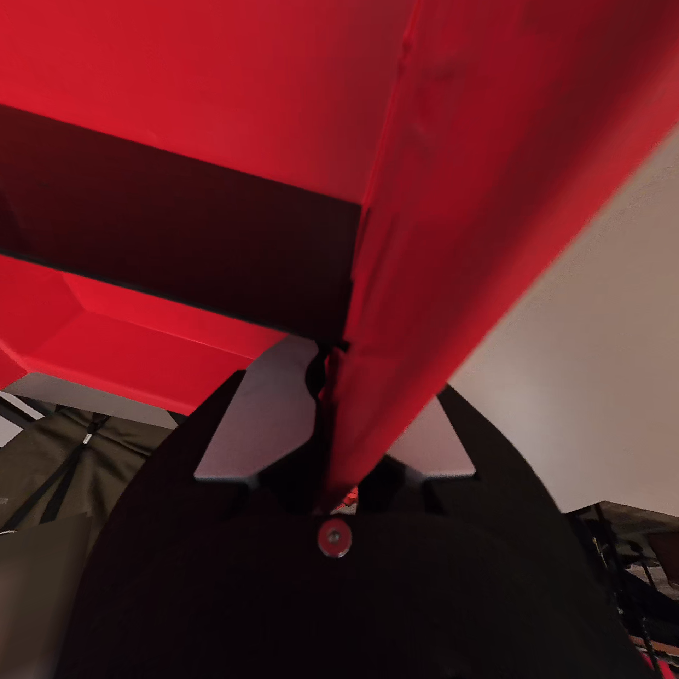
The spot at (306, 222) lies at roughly 109 mm from the camera.
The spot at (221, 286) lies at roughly 86 mm from the camera.
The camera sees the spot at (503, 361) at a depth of 174 mm.
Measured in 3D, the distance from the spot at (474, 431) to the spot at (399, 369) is 42 mm.
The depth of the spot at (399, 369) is 47 mm.
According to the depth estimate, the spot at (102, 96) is 109 mm from the camera.
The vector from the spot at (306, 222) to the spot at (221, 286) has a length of 43 mm.
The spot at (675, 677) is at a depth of 1597 mm.
